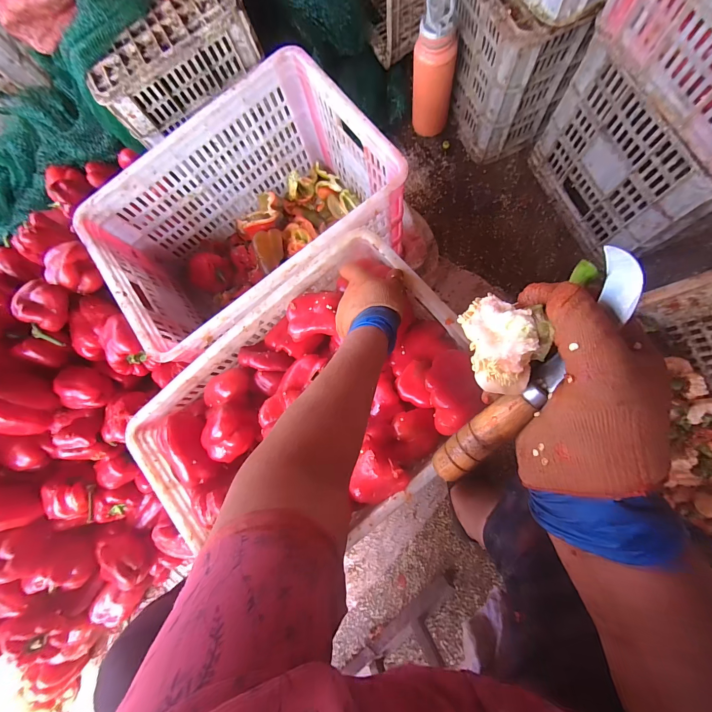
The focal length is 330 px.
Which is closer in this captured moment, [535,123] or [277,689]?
[277,689]

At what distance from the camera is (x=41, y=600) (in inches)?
25.20

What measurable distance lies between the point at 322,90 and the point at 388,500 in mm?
691

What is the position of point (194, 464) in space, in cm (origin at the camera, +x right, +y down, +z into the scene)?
(-24.5, 16.5, 49.7)

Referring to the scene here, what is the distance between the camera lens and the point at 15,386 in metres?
0.550

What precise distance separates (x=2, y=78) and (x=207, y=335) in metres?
0.978

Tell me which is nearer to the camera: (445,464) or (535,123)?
(445,464)

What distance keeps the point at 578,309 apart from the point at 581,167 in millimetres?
682

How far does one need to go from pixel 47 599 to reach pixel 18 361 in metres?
0.478

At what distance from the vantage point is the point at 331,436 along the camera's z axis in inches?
10.98

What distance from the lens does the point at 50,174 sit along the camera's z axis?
832 millimetres

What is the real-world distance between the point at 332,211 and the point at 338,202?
0.087ft

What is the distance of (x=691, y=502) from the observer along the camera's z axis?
0.594 metres

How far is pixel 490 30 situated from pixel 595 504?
0.783 metres

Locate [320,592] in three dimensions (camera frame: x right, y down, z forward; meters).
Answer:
(-0.021, 0.139, 0.192)

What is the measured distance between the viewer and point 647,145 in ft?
1.715

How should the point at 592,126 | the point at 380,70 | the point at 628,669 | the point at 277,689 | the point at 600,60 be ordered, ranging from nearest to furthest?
1. the point at 277,689
2. the point at 628,669
3. the point at 600,60
4. the point at 592,126
5. the point at 380,70

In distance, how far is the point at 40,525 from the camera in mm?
617

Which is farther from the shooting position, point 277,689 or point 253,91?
point 253,91

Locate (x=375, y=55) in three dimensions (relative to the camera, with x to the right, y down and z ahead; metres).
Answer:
(0.052, -0.789, 0.859)

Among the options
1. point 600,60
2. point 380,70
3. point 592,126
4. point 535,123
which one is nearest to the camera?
point 600,60

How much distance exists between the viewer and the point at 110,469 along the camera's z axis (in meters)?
0.621

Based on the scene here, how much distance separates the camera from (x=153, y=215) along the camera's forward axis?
678 mm
